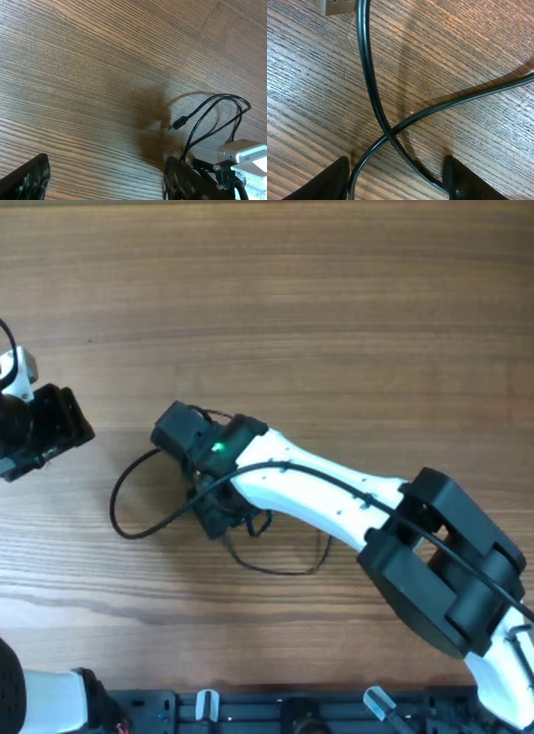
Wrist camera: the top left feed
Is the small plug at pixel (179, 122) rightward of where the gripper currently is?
Yes.
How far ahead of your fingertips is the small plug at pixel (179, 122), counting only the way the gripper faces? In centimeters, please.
15
